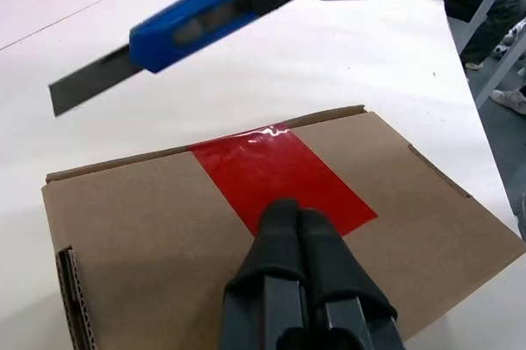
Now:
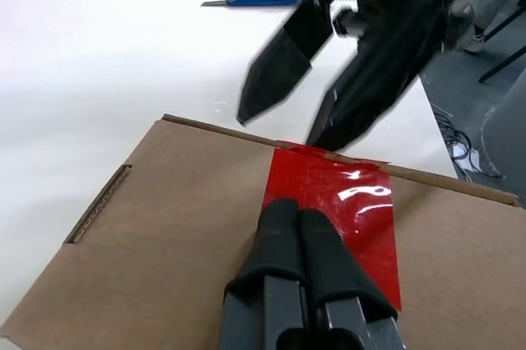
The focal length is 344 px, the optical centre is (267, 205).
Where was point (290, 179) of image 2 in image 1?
moved
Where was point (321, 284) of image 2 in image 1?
on the gripper
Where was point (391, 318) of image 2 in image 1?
on the gripper
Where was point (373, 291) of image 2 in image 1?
on the gripper
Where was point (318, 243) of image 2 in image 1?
on the gripper
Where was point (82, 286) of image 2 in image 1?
out of view
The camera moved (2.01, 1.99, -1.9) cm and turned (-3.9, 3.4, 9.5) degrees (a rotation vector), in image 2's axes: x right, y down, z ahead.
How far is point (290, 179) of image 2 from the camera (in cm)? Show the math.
Same point in image 1: it moved, so can't triangulate
Depth ≈ 12.7 cm
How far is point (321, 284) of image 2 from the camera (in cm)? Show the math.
Same point in image 1: it moves with the camera, so can't triangulate
Depth ≈ 6.4 cm
